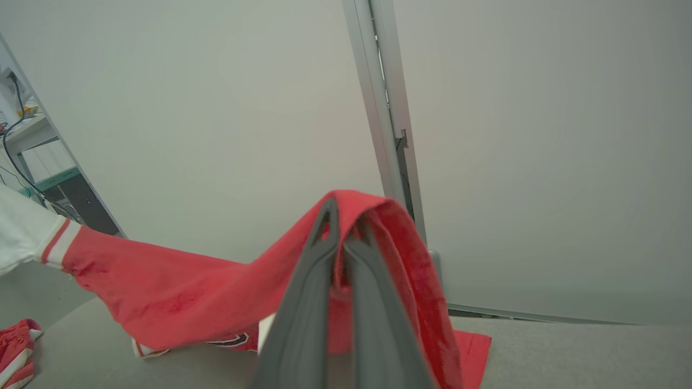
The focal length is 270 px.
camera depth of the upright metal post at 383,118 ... 459 mm
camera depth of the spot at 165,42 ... 503 mm
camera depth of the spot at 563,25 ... 327 mm
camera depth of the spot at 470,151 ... 441 mm
